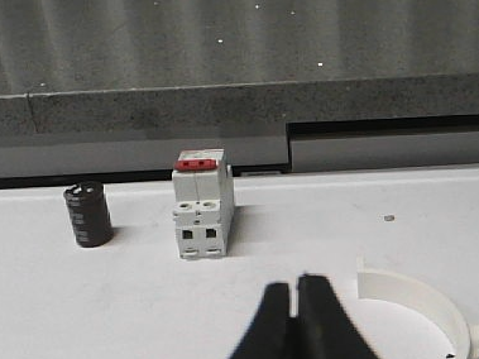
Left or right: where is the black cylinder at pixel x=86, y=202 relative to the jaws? left
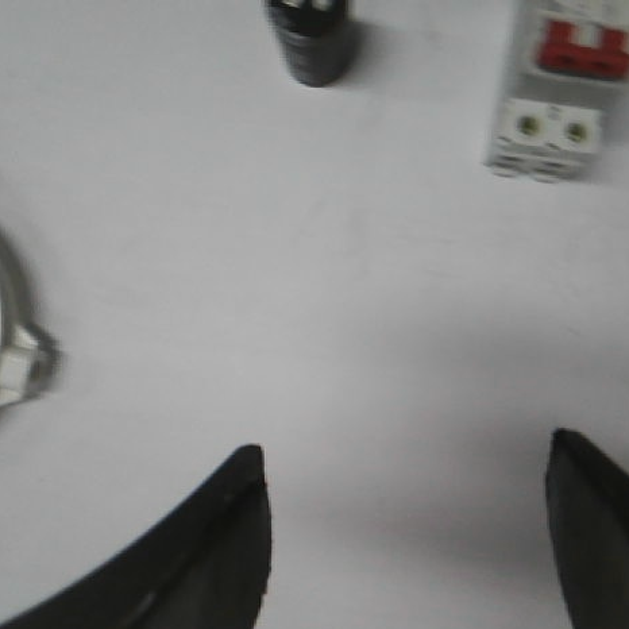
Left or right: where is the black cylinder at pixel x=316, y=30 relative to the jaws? left
